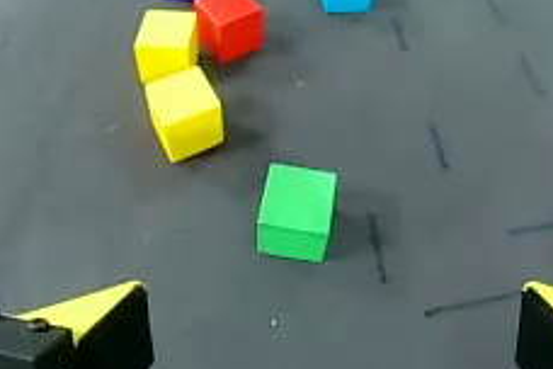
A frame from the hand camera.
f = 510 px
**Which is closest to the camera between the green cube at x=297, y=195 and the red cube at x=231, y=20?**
the green cube

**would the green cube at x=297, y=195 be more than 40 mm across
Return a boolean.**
false

